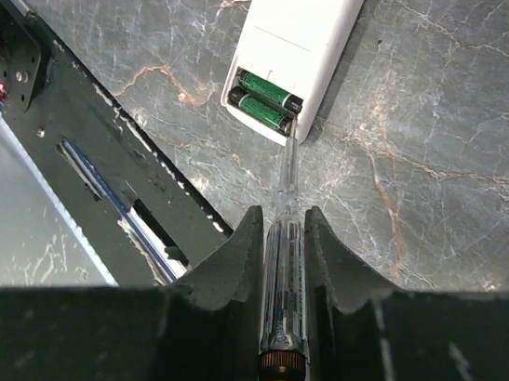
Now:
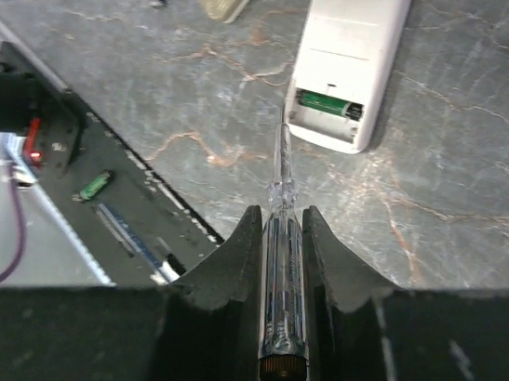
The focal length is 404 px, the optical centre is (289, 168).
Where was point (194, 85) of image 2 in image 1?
[166, 11]
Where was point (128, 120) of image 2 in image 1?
[96, 50]
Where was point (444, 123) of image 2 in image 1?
[445, 63]
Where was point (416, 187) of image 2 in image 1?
[406, 138]
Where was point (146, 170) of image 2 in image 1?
[114, 107]
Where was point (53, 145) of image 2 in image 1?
[16, 75]
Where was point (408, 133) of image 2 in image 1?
[403, 74]
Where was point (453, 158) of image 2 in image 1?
[452, 106]
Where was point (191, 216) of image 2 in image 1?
[159, 159]
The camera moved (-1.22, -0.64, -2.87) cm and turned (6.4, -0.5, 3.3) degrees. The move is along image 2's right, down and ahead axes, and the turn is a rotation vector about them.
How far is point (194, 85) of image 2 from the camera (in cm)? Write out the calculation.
Same point in image 1: (166, 11)
Lens distortion: small
Without the rotation = (166, 11) rotated by (-6.4, 0.5, -3.3) degrees = (167, 68)
Shift in x = 167 - 194 = -27 px
Pixels from centre = 167 - 289 = -122 px
Depth = (focal length · move right - pixels from centre · move ahead) / shift = (404 · (-1.22) - (-122) · (-2.87)) / (-27) = (-492.88 - 350.14) / (-27) = -843.02 / (-27) = 31.2 cm
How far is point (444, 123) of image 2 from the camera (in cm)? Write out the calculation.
Same point in image 1: (445, 63)
Lens distortion: small
Without the rotation = (445, 63) rotated by (-6.4, 0.5, -3.3) degrees = (440, 101)
Shift in y = 101 - 123 = -22 px
Pixels from centre = 101 - 168 = -67 px
Depth = (focal length · move down - pixels from centre · move ahead) / shift = (404 · (-0.64) - (-67) · (-2.87)) / (-22) = (-258.56 - 192.29) / (-22) = -450.85 / (-22) = 20.5 cm
